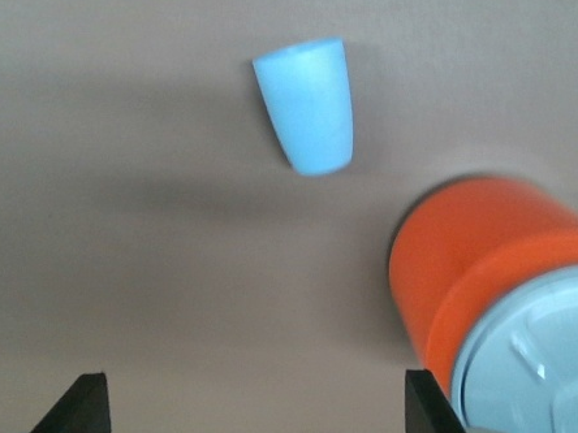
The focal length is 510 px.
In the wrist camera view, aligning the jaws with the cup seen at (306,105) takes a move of 1.0 inches right and 4.0 inches up.
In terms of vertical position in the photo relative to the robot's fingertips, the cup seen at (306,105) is further up.
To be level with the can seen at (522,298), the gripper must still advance 5.1 inches.
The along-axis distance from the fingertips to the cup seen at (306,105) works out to 9.8 inches.
